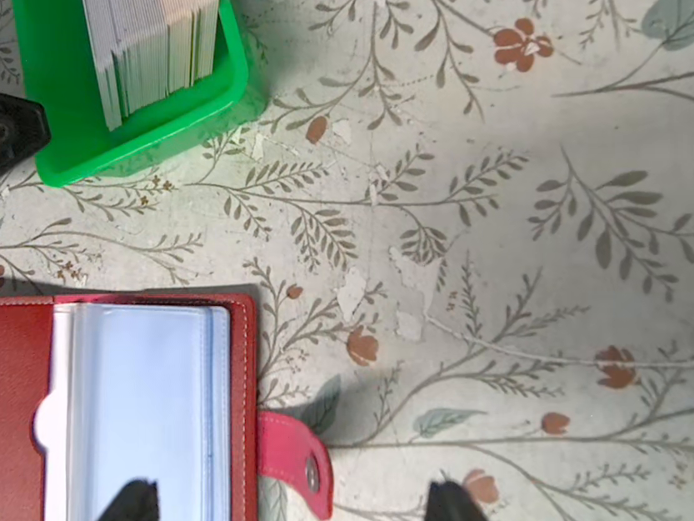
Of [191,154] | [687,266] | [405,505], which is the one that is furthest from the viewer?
[191,154]

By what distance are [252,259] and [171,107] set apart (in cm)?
7.5

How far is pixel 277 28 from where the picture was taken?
0.226 meters

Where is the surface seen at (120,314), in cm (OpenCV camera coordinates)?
(-9.6, 2.1, 23.0)

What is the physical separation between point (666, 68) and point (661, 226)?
1.89 inches

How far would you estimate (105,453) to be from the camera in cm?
22.9

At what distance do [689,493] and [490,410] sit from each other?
5.7 centimetres

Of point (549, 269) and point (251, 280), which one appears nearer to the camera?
point (549, 269)

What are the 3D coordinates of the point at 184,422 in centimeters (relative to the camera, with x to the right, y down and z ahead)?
(-6.4, 5.7, 21.9)

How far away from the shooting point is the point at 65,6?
0.230m

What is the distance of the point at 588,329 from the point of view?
19.1cm

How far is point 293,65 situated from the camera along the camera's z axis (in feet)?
0.731

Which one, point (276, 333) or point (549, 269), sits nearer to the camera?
point (549, 269)

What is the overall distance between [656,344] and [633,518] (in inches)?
1.93

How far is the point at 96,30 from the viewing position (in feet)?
0.642

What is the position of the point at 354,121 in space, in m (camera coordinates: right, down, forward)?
(0.002, -0.051, 0.215)

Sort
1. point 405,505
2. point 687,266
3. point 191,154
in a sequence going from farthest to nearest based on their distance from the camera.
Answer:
point 191,154
point 405,505
point 687,266

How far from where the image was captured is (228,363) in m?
0.216

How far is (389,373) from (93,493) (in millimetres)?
131

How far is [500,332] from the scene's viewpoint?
0.198 m

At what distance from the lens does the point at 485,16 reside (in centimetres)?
20.2

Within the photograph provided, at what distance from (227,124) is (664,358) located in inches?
6.53

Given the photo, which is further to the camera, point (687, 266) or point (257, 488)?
point (257, 488)
